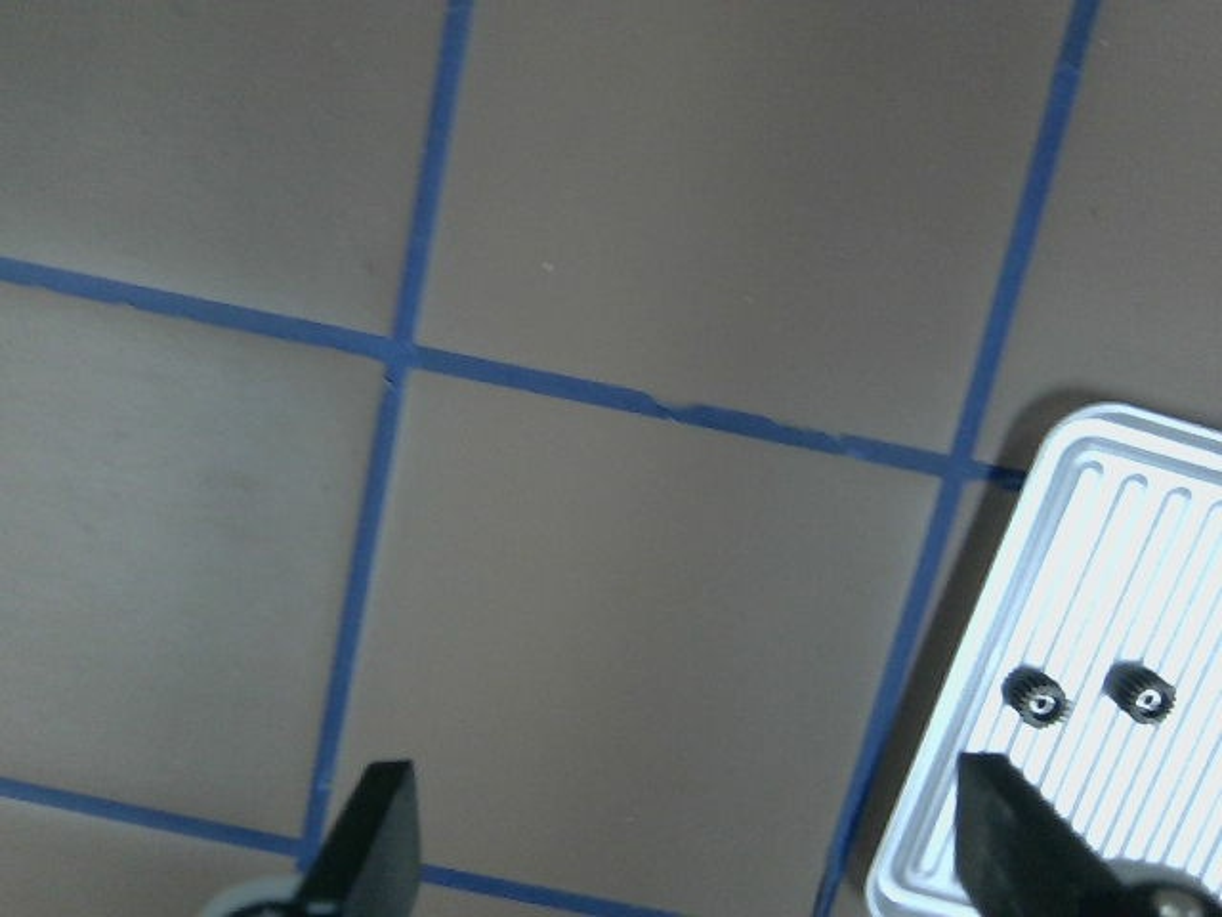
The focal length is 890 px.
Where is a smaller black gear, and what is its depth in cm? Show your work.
Position in the image: (1033, 692)
Opposite edges: (1019, 713), (1053, 679)
Size in the image = √((1053 - 1019)² + (713 - 679)²) = 48 px
Real size ≈ 2.1 cm
Distance = focal length × real size / size in the image = 890 × 2.1 / 48 = 38.9 cm
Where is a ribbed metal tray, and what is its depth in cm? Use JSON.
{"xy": [1104, 577], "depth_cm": 38.3}
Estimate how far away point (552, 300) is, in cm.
36.6
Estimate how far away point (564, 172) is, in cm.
35.6
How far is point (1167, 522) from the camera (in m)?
0.378
